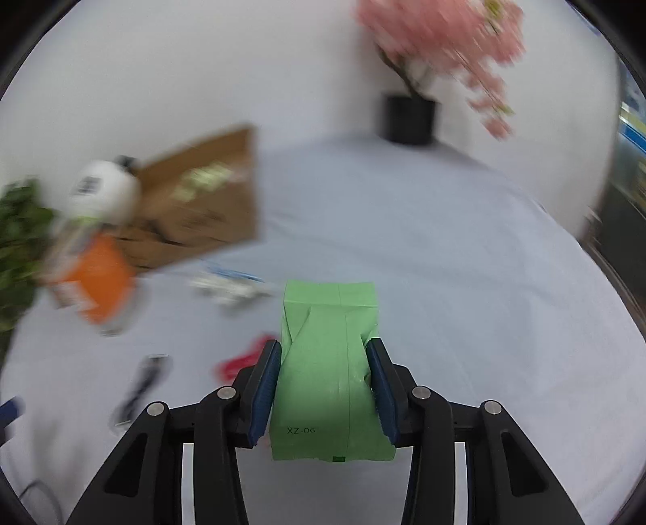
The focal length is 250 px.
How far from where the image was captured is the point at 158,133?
1.334 ft

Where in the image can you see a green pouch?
(328, 364)

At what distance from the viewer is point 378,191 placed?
0.31 metres

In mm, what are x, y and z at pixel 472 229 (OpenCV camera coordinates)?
(167, -54, 233)

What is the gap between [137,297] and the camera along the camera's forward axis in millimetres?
238

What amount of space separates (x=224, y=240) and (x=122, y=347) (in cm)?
16.5

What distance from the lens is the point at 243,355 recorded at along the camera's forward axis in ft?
0.58

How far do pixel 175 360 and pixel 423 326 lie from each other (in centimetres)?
20.2

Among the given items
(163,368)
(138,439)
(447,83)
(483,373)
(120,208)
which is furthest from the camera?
(447,83)

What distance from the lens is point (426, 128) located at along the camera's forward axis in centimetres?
41.8

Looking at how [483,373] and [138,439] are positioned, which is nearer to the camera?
[138,439]

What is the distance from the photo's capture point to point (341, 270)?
0.22 meters

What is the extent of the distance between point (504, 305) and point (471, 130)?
0.62 metres

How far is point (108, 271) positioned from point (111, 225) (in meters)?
0.24

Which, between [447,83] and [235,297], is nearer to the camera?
[235,297]

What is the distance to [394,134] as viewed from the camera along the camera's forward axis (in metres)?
0.47

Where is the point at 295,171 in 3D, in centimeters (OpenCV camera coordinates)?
(-4.1, -18.1, 39.3)

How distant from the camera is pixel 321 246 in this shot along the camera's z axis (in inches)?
9.80
